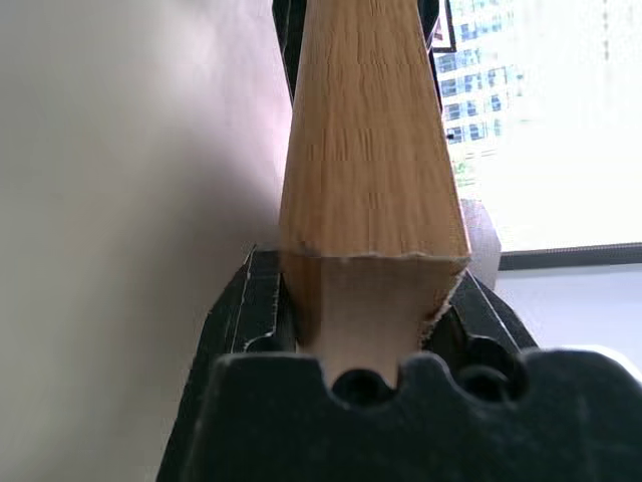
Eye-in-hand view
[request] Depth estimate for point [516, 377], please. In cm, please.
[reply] ~6.1 centimeters.
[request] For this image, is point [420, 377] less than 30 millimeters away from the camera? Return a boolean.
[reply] False
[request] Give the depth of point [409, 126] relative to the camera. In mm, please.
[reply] ~72 millimeters.
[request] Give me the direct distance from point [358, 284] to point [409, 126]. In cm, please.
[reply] ~3.0 centimeters.
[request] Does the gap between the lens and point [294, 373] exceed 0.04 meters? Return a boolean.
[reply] True
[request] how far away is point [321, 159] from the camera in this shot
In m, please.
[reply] ~0.070 meters.
